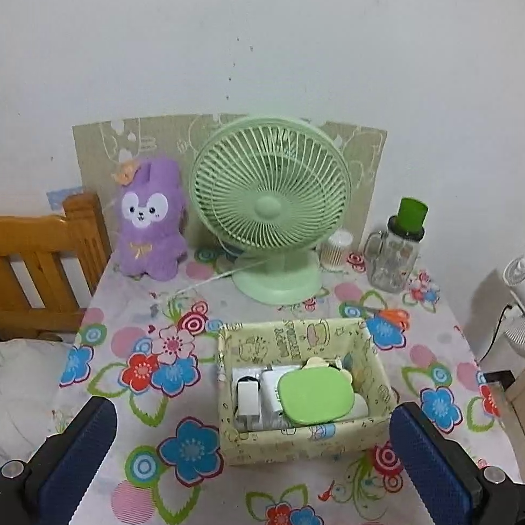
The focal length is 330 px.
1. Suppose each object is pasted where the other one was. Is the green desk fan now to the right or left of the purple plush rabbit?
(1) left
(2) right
(1)
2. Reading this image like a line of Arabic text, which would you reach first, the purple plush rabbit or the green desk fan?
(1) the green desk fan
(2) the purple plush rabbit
(1)
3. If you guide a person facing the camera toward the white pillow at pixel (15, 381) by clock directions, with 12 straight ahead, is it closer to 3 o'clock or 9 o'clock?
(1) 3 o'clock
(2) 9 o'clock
(1)
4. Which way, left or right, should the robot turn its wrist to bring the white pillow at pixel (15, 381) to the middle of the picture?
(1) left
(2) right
(1)
